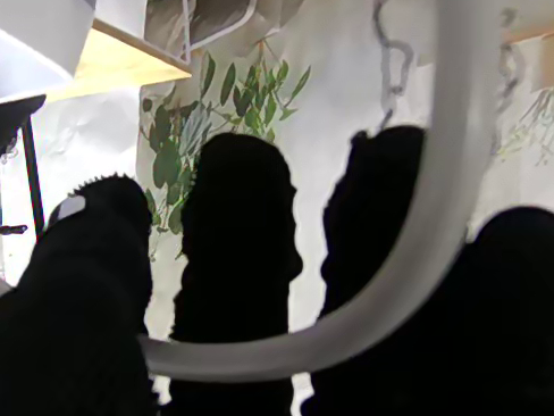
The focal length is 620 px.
- measured depth of pixel (521, 82): 58 cm
- distance to pixel (296, 96) minus distance to pixel (67, 238): 70 cm
- pixel (362, 22) camera depth: 72 cm
- proximity winner pixel (286, 23) vs pixel (153, 194): Pixel (286, 23)
